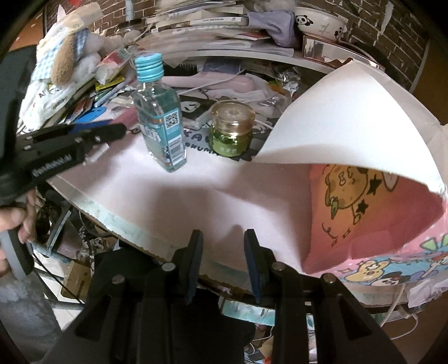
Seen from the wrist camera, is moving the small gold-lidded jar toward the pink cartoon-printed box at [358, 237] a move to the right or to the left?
right
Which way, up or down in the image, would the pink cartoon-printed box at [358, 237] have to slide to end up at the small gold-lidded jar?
up
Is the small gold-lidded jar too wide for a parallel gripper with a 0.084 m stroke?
no
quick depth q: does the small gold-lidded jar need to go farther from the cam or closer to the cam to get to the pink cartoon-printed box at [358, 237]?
closer
